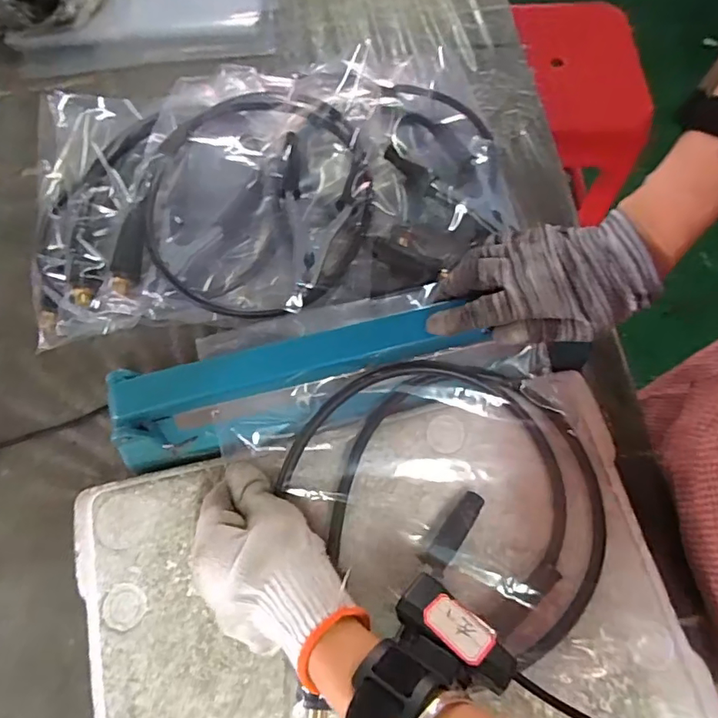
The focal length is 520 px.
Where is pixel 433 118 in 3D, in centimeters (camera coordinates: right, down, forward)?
(8.0, -26.0, 55.8)

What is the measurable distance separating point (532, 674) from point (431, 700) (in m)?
0.133

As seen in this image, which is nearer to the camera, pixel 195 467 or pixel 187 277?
pixel 195 467

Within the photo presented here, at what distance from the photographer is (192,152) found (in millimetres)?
504

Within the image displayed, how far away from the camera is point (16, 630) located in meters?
0.408

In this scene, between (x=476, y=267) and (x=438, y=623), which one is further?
(x=476, y=267)

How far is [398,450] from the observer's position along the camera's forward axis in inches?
15.61

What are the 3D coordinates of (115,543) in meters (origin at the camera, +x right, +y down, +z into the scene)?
(-0.176, 0.134, 0.375)

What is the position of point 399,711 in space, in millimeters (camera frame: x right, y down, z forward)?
(19, 164, 241)

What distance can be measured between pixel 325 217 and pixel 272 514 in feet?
0.990

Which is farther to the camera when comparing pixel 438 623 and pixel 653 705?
pixel 653 705

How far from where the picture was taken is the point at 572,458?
38.5 centimetres

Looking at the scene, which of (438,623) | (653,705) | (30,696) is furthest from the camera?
(30,696)

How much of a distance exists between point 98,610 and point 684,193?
0.476 metres

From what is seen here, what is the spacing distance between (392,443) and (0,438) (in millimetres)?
346

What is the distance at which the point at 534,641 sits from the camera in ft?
1.117

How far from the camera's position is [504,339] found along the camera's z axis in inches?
13.89

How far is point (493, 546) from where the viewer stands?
371 mm

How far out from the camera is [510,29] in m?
0.638

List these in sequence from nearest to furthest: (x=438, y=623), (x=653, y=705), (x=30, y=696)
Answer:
(x=438, y=623) → (x=653, y=705) → (x=30, y=696)

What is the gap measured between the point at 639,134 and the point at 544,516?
2.490 feet

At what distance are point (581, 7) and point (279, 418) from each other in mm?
983

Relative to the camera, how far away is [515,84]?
0.599 meters
